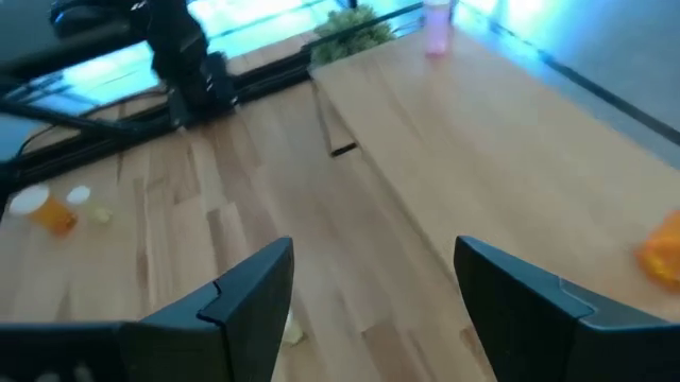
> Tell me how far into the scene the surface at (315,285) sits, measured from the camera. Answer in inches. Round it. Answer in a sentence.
The surface at (315,285) sits 16 inches from the camera.
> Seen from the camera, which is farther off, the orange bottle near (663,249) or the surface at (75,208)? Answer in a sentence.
Depth comparison of the orange bottle near (663,249) and the surface at (75,208): the farther is the surface at (75,208).
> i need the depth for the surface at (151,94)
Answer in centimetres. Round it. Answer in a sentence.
Seen from the camera, the surface at (151,94) lies at a depth of 70 centimetres.
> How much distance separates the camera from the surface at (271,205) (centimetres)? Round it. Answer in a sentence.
Looking through the camera, the surface at (271,205) is about 49 centimetres away.
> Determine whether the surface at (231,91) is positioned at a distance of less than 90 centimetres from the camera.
yes
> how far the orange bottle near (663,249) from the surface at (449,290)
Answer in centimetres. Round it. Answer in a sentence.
Going straight from the orange bottle near (663,249) to the surface at (449,290) covers 20 centimetres.
